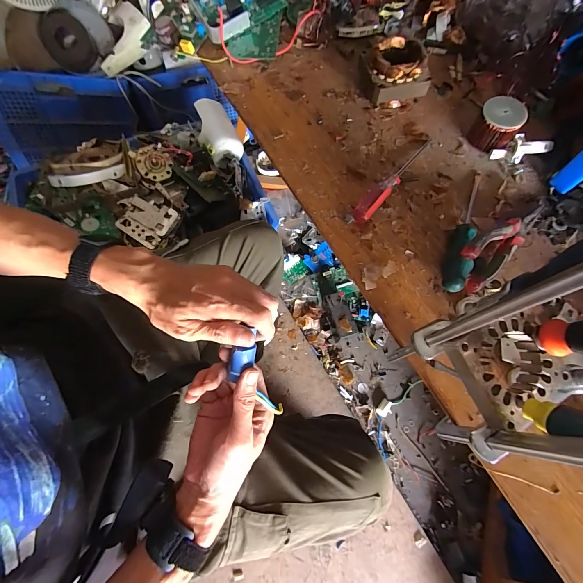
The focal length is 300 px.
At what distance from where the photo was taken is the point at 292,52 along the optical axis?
48.0 centimetres

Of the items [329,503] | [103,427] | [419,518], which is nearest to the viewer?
[103,427]

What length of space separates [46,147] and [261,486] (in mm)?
1336

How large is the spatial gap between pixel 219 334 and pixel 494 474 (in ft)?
0.93

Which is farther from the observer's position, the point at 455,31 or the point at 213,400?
the point at 455,31

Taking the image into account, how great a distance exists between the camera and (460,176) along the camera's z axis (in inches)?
15.58

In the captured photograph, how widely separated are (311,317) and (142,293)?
0.82m

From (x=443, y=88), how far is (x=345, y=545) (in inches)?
42.41

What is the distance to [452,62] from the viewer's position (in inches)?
18.83

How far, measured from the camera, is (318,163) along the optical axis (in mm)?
405

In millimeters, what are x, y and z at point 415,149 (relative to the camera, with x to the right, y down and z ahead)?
(168, -193, 409)

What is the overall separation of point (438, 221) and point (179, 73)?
1173 millimetres

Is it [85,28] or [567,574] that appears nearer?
[567,574]

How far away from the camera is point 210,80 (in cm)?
111.3

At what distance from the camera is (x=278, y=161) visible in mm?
412

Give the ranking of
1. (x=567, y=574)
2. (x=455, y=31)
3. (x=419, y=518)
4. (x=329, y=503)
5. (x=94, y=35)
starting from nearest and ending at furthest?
(x=567, y=574) → (x=329, y=503) → (x=455, y=31) → (x=419, y=518) → (x=94, y=35)

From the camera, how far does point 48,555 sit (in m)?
0.25

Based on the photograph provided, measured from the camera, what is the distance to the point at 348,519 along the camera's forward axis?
407mm

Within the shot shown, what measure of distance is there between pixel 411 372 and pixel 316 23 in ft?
3.15

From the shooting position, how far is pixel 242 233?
0.56m

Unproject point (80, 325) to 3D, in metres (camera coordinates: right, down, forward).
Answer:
(-0.311, 0.050, 0.441)

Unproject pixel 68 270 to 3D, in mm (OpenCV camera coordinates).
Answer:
(-224, -21, 300)
